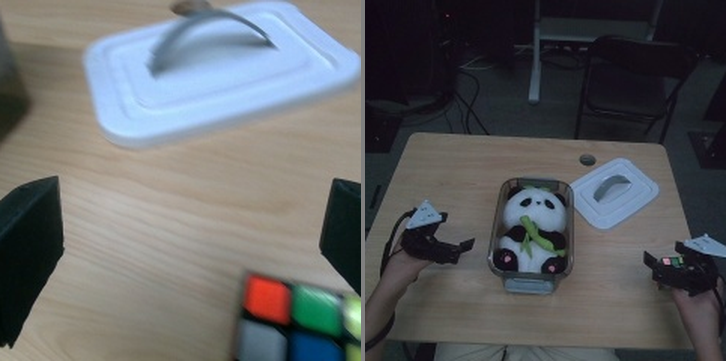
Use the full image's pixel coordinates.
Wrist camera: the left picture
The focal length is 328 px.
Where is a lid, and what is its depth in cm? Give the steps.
Pixel: (224, 71)
Endpoints: (91, 93), (322, 30)
Size in pixels = √((322 - 91)² + (93 - 30)²) = 239 px
Actual size ≈ 24.2 cm
Distance = focal length · actual size / size in pixels = 328 · 24.2 / 239 = 33.2 cm
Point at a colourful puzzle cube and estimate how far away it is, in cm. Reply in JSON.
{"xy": [306, 319], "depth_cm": 12.0}
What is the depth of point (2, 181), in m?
0.258
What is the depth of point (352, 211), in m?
0.083
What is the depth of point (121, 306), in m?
0.189
